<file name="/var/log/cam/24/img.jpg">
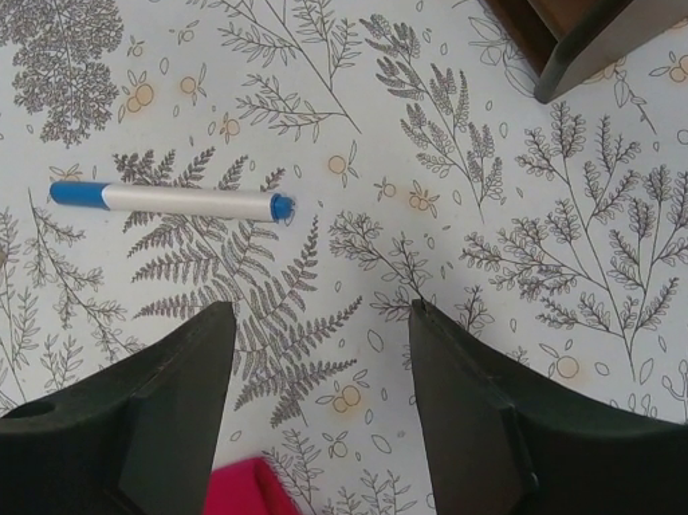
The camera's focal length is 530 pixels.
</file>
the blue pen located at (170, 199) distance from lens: 249 mm
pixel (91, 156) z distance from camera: 266 mm
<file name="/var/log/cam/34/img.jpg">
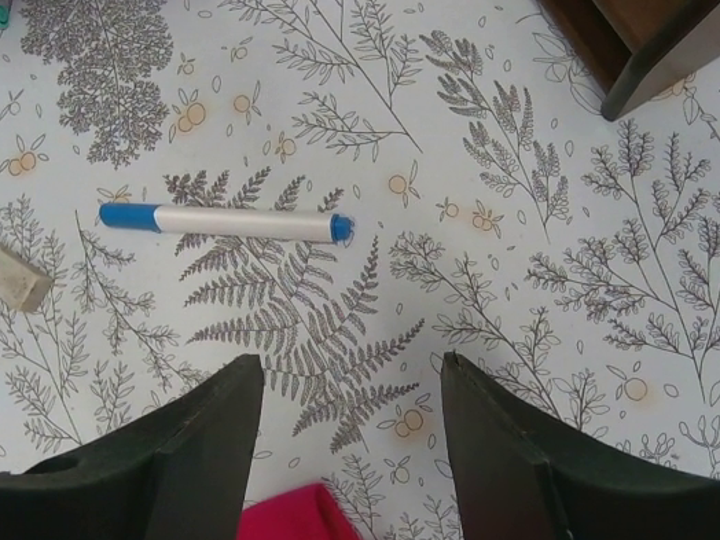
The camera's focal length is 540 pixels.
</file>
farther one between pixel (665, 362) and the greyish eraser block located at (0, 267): the greyish eraser block located at (0, 267)
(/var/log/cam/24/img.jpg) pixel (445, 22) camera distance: 246 mm
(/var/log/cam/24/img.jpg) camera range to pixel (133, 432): 72 mm
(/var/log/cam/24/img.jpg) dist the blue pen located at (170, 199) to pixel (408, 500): 174 mm
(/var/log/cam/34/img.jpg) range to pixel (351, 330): 244 mm
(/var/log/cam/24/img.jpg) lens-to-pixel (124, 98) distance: 266 mm
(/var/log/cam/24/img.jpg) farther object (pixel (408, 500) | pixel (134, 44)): pixel (134, 44)
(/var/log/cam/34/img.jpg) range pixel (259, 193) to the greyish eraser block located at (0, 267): 134 mm
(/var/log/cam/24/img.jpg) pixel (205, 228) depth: 254 mm
